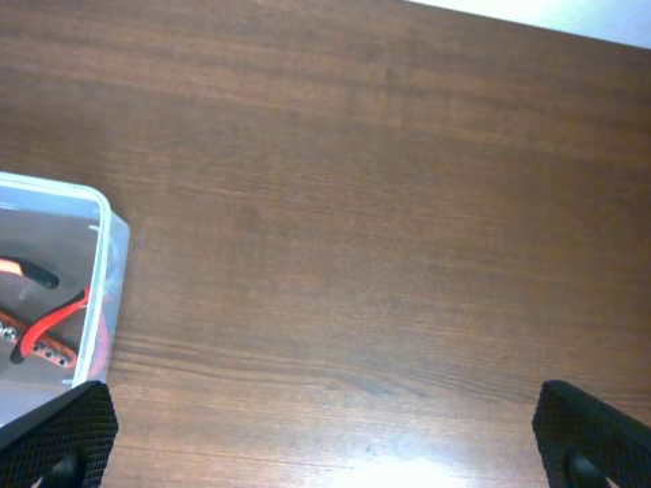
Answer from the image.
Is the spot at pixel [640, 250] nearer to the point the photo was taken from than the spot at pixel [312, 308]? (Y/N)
N.

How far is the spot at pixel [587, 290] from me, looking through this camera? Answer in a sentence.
I'd say 19.2 inches.

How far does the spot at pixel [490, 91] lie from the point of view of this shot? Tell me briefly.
Around 19.5 inches.

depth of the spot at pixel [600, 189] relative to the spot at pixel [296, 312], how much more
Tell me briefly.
Looks like 2.7 inches.

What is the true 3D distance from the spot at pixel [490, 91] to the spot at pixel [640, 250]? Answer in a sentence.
My estimate is 9.8 inches.

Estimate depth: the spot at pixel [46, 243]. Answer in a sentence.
I'd say 15.9 inches.

